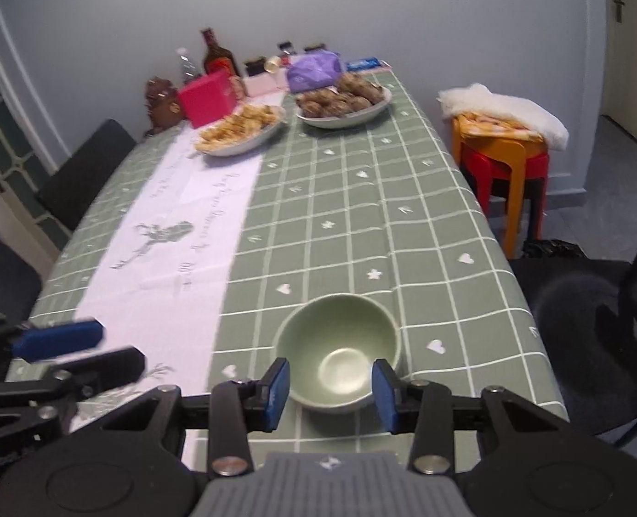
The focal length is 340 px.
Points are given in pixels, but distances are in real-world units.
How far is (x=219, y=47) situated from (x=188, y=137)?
33.2 cm

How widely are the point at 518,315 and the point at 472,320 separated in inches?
1.83

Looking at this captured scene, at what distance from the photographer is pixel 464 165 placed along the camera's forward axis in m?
0.939

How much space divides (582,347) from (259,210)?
0.648m

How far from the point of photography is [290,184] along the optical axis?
1.720 feet

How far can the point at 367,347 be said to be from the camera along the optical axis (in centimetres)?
29.0

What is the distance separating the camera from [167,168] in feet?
2.380

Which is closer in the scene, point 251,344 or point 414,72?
point 251,344

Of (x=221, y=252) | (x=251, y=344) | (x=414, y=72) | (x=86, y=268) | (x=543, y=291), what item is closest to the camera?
(x=251, y=344)

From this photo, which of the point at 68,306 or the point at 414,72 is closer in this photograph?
the point at 68,306

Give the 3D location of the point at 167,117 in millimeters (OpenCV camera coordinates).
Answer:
(-474, -447, 943)

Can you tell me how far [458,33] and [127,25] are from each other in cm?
106.4

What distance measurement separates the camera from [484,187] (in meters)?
0.910

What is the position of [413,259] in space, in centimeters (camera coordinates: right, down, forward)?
(10.0, 0.0, 35.7)

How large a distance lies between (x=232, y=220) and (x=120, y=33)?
937 mm

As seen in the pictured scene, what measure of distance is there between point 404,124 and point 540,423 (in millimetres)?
591

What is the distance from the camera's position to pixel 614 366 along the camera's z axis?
462mm

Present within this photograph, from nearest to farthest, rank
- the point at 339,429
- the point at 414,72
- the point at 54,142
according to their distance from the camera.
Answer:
the point at 339,429 → the point at 414,72 → the point at 54,142

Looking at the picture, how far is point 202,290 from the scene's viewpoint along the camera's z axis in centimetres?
41.1

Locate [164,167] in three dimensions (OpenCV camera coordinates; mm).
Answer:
(-360, -218, 734)

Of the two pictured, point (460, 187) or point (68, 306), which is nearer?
point (460, 187)

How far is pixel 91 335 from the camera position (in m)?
0.155

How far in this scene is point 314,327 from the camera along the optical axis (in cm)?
29.1
